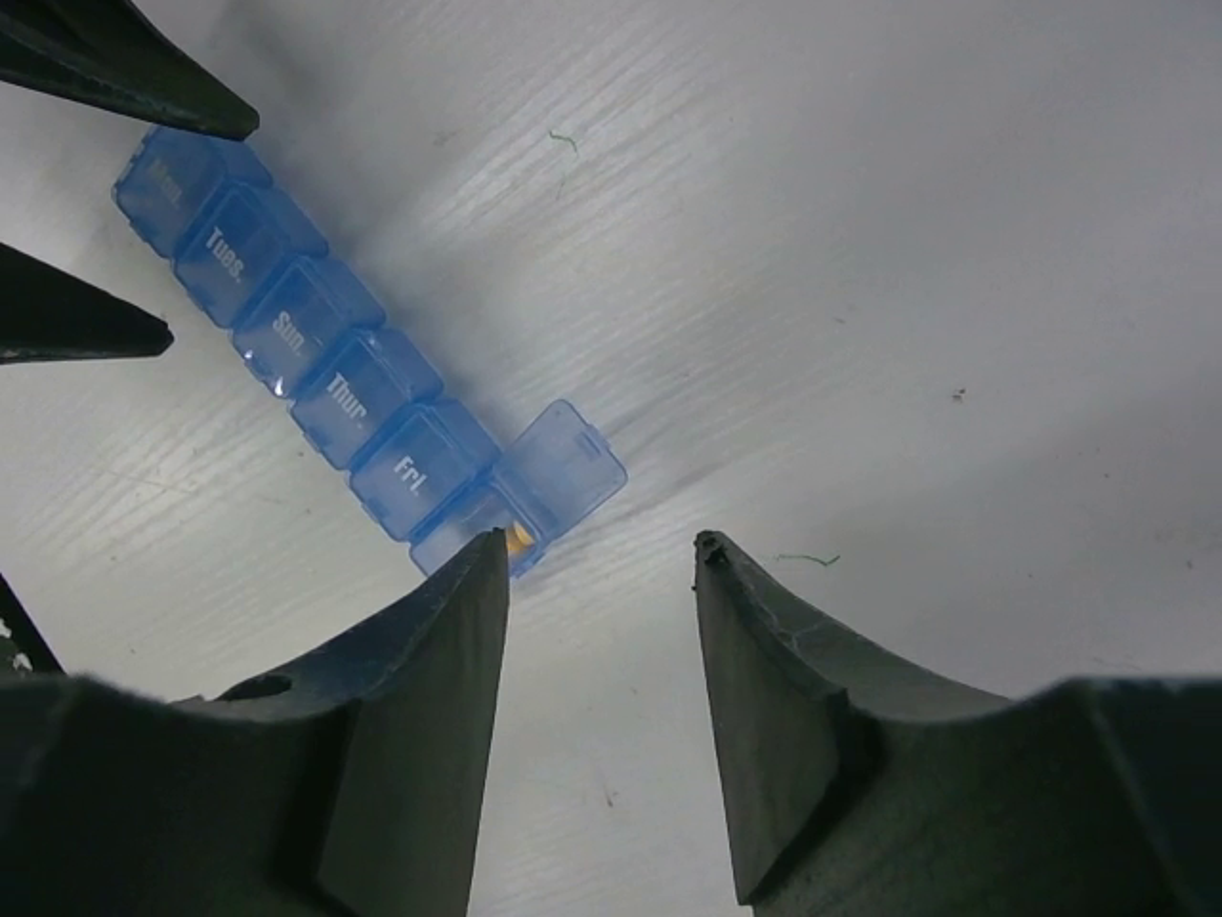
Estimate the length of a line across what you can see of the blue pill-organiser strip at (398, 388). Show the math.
Real size ≈ 16.8 cm
Endpoints: (146, 136), (551, 541)
Size in pixels = √((551 - 146)² + (541 - 136)²) = 573 px
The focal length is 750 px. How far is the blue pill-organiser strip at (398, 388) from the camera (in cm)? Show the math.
Depth = focal length × real size / size in pixels = 750 × 16.8 / 573 = 22.0 cm
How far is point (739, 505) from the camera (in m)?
0.21
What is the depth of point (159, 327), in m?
0.24
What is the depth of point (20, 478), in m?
0.30
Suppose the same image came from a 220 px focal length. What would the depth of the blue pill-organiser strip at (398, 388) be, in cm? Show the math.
Depth = focal length × real size / size in pixels = 220 × 16.8 / 573 = 6.5 cm
